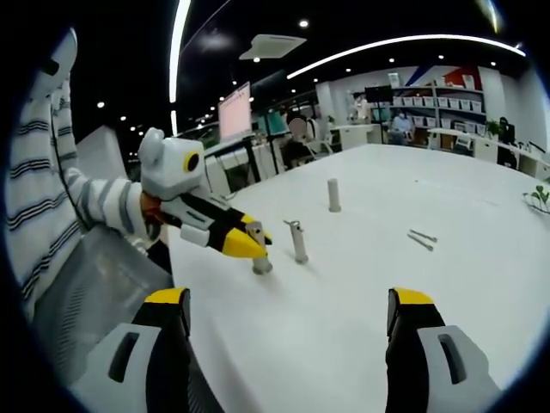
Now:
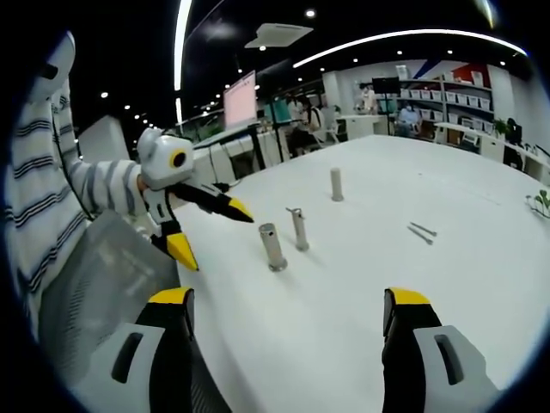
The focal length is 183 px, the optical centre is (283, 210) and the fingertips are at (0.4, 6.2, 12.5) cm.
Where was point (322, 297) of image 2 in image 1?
[323, 308]
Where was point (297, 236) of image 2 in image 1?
[296, 248]
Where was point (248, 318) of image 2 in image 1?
[249, 330]
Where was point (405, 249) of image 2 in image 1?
[405, 256]
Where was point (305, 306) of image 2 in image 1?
[306, 317]
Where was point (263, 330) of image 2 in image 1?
[264, 342]
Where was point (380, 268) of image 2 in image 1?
[381, 276]
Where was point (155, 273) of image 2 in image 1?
[150, 286]
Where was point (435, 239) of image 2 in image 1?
[435, 245]
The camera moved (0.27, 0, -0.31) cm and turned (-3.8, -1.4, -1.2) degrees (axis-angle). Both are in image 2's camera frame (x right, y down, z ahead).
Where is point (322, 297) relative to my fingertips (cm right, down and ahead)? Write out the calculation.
In image 1: (323, 308)
Lens distortion: too large to triangulate
Depth: about 18.3 cm
Right of the camera: about 4.3 cm
Down from the camera: about 9.6 cm
Offset = (right, down, depth) - fingertips = (4.3, 9.6, 18.3) - (0.4, 6.2, 12.5) = (3.9, 3.4, 5.8) cm
Between the fingers? no
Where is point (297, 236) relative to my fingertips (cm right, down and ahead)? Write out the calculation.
In image 1: (296, 248)
Lens distortion: small
Corrected for the turn = (296, 248) rotated by (3.8, 1.4, 1.2) degrees = (300, 236)
Disparity in x = 300 - 297 = 3 px, too small to triangulate
Depth: about 24.7 cm
Right of the camera = (x - centre x) * depth / focal length = (297 - 283) * 24.7 / 183 = 1.9 cm
Down from the camera = (y - centre y) * depth / focal length = (236 - 210) * 24.7 / 183 = 3.5 cm
Offset = (right, down, depth) - fingertips = (1.9, 3.5, 24.7) - (0.4, 6.2, 12.5) = (1.5, -2.7, 12.2) cm
Between the fingers? no
